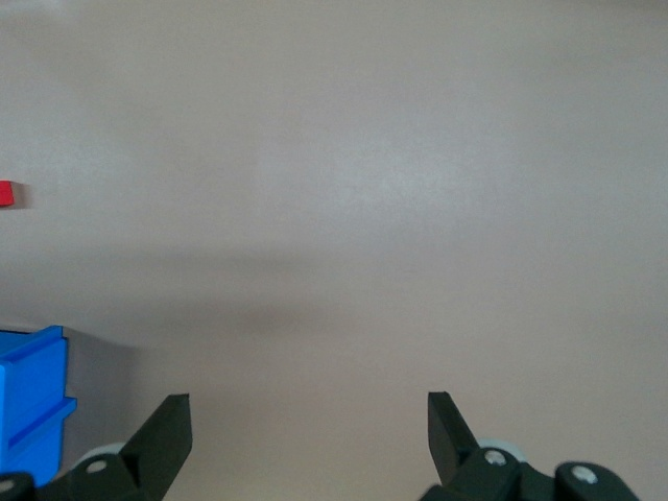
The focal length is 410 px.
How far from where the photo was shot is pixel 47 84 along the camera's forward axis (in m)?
0.585

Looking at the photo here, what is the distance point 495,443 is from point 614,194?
43.2 cm

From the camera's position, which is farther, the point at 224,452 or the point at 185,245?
the point at 224,452

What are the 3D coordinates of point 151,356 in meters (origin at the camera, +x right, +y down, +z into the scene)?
(-0.292, 0.165, 0.635)

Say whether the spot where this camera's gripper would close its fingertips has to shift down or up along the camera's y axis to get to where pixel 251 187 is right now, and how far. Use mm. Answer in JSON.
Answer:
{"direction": "up", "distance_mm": 157}

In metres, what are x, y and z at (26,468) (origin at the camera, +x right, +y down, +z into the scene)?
(-0.430, 0.300, 0.557)

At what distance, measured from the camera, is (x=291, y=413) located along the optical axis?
2.130ft

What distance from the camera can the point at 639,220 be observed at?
2.033 ft

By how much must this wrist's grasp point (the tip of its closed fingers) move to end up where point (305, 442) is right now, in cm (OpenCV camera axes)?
(-4.0, 25.0, 49.2)

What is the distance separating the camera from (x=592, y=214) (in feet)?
2.026

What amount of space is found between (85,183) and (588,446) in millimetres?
903

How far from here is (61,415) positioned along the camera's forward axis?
607mm

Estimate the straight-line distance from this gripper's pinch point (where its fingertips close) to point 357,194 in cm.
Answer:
47.2

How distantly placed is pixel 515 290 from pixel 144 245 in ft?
1.894

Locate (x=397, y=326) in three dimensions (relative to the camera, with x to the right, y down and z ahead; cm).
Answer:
(9.5, 11.6, 63.5)

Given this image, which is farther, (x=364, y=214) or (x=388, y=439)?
(x=388, y=439)

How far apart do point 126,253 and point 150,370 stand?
189mm

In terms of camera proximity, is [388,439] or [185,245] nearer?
[185,245]

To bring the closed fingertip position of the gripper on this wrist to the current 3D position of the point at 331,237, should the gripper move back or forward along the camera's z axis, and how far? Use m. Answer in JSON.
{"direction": "forward", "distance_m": 0.454}

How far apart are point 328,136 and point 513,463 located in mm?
550

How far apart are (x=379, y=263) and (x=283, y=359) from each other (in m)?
0.214

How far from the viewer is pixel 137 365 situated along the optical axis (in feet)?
2.088

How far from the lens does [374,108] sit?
0.596 metres

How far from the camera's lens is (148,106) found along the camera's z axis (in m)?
0.590

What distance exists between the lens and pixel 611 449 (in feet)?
2.176
